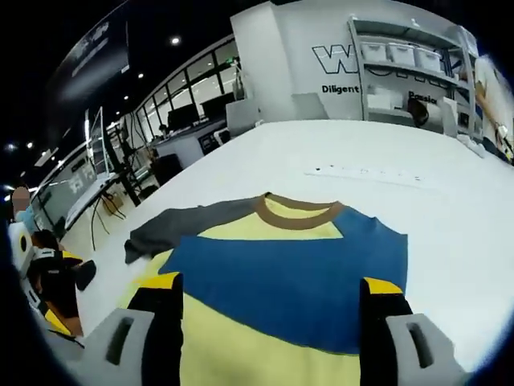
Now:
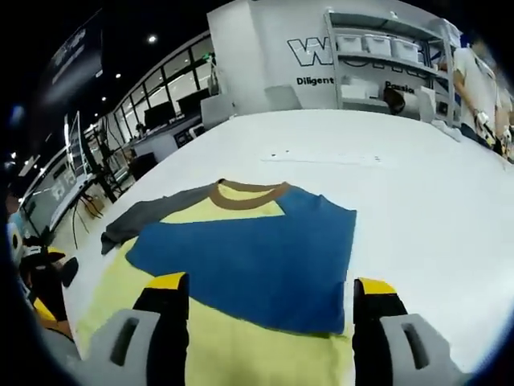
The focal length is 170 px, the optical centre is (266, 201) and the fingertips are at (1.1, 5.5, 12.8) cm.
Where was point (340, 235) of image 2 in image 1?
[394, 261]
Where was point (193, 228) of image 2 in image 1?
[238, 246]
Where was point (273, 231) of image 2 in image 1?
[329, 254]
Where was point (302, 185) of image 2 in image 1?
[352, 205]
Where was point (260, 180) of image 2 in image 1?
[306, 196]
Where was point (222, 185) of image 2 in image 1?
[269, 199]
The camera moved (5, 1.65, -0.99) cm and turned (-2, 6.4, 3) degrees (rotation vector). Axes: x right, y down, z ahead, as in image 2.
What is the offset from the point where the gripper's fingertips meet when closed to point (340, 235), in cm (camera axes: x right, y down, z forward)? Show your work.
Same point in image 1: (394, 261)
Lens distortion: too large to triangulate
Depth ≈ 17.2 cm
Right of the camera ≈ 8.1 cm
Down from the camera ≈ 3.7 cm
Offset = (right, down, depth) - fingertips = (8.1, 3.7, 17.2) - (1.1, 5.5, 12.8) = (7.0, -1.8, 4.4) cm
Between the fingers? no
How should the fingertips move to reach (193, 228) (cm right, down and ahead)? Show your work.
Same point in image 1: (238, 246)
Lens distortion: too large to triangulate
Depth ≈ 22.5 cm
Right of the camera ≈ -10.4 cm
Down from the camera ≈ 3.9 cm
Offset = (right, down, depth) - fingertips = (-10.4, 3.9, 22.5) - (1.1, 5.5, 12.8) = (-11.5, -1.6, 9.7) cm
Between the fingers? no
